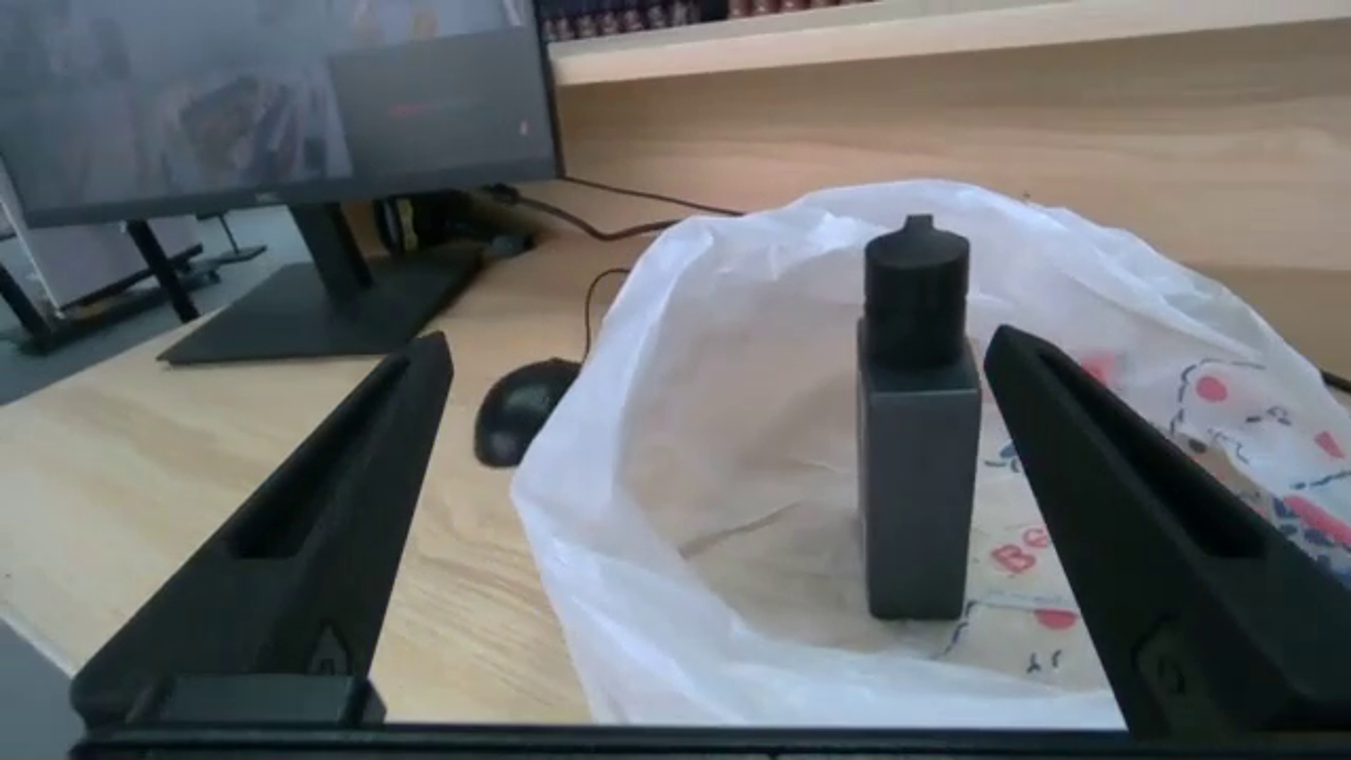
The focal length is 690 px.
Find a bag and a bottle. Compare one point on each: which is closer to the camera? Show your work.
Bag: at (687, 492), depth ≈ 30.9 cm
Bottle: at (917, 362), depth ≈ 21.7 cm
Compare the depths: 21.7 < 30.9
Answer: bottle
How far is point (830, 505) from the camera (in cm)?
31.8
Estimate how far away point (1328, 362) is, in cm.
35.4
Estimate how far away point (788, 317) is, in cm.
33.0
